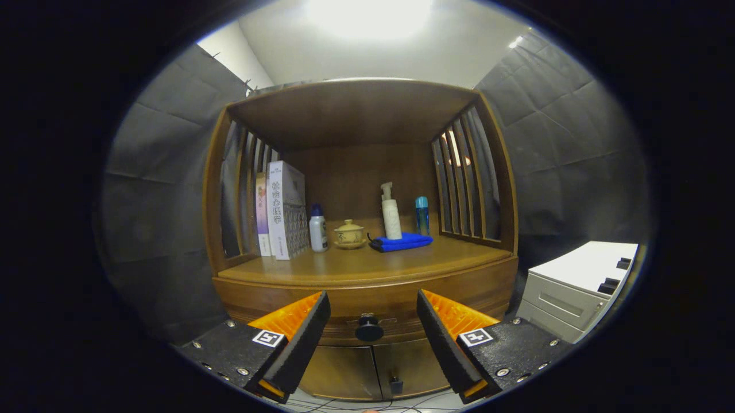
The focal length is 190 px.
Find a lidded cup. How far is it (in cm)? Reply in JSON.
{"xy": [349, 233], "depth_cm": 46.2}
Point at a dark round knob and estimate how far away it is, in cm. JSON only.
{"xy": [370, 328], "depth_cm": 19.0}
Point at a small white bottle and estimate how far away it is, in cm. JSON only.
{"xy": [318, 228], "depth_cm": 44.4}
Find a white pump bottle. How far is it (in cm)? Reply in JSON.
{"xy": [390, 213], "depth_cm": 51.3}
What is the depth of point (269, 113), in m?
0.314
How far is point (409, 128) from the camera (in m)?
0.482
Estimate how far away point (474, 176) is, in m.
0.371
